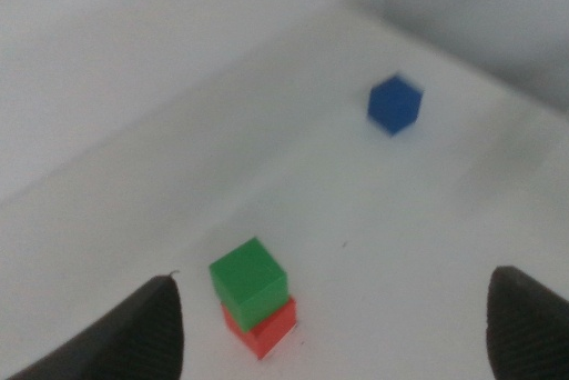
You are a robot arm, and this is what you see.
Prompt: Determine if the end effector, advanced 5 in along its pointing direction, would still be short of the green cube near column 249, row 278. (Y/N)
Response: Y.

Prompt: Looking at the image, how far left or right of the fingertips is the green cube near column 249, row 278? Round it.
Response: 6 cm left.

